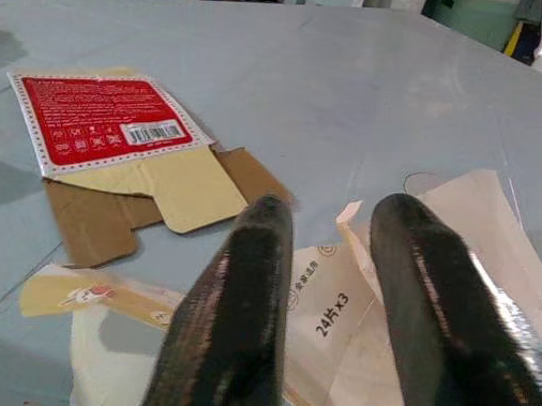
Can you tell me which is farther away, the torn white wrapper near [329, 307] or the surface at [241, 237]? Reply in plain English. It's the torn white wrapper near [329, 307].
Can you tell me which is farther away, the surface at [310, 378] or the surface at [229, 184]? Reply in plain English. It's the surface at [229, 184].
Can you tell me which is farther away, the surface at [361, 72] or the surface at [286, 92]? Reply in plain English. It's the surface at [361, 72].
Could you estimate how far the surface at [137, 213] is from the camera? Reply in plain English. 207 mm.
Roughly how far is the surface at [241, 237] from the torn white wrapper near [329, 307] in the actual scene? Reply in plain English. Looks like 109 mm.
How far is the surface at [166, 255] from me, looking through this camera? Reply in plain English. Its depth is about 192 mm.
Measure how far the surface at [137, 213] and the surface at [229, 184] are from each other. Reply in plain English. I get 51 mm.
